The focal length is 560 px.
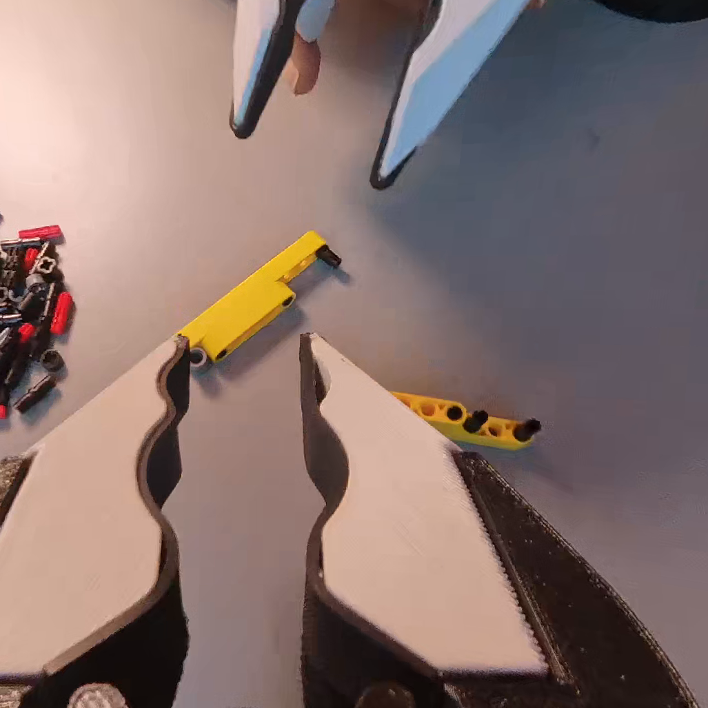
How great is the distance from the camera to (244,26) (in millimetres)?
157

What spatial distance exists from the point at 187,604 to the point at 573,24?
0.984 feet

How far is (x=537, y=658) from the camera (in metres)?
0.067

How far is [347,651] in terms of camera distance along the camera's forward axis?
7.0cm

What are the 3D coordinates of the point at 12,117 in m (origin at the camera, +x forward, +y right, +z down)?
(0.229, -0.153, -0.103)

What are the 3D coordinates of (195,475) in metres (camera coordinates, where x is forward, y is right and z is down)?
(0.178, -0.056, 0.042)

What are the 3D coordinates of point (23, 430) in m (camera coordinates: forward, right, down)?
(0.174, -0.118, 0.027)

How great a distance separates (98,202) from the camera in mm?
218

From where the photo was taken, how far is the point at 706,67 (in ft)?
0.944

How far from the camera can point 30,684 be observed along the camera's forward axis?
0.053 m

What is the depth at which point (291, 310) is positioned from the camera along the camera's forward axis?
21.0cm

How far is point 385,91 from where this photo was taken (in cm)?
26.1

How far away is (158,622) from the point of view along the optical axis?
64 millimetres
